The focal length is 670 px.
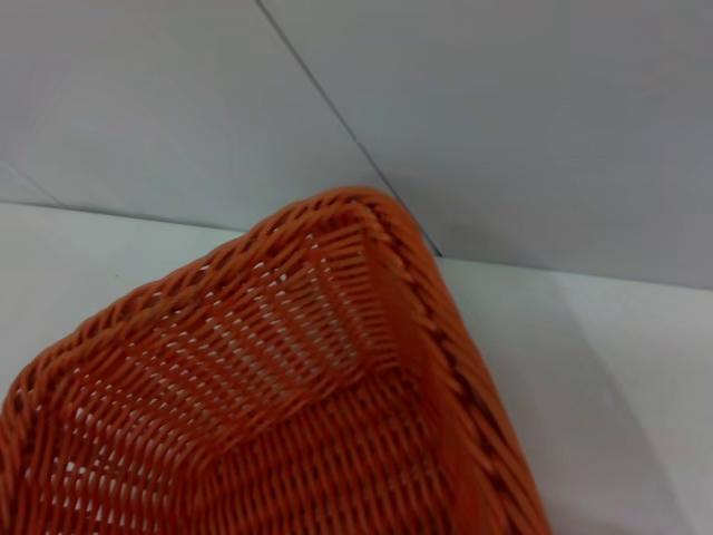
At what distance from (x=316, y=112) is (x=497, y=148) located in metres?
0.08

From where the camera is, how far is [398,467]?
0.32 metres

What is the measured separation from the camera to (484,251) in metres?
0.35

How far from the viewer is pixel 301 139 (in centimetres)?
31.8

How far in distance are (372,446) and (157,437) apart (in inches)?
4.49

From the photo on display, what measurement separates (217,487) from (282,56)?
22.4 cm

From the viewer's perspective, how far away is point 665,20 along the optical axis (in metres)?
0.18

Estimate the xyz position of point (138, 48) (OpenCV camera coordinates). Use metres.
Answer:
(-0.100, -0.098, 0.303)

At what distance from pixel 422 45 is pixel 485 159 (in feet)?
0.20

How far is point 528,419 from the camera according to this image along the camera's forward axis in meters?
0.31

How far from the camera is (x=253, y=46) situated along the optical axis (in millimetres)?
268

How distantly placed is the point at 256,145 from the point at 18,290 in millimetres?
333

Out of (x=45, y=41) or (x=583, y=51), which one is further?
(x=45, y=41)

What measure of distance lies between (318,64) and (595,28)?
0.353 ft

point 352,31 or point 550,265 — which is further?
point 550,265

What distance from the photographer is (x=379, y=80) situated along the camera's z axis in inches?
10.06

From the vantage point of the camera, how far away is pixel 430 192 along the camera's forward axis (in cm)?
31.4

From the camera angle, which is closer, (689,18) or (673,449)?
(689,18)

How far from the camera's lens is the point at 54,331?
50.7cm

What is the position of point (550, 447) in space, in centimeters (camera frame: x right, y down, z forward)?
(8.1, 7.8, 29.6)

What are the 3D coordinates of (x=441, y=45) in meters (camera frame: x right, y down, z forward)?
(0.026, -0.075, 0.226)
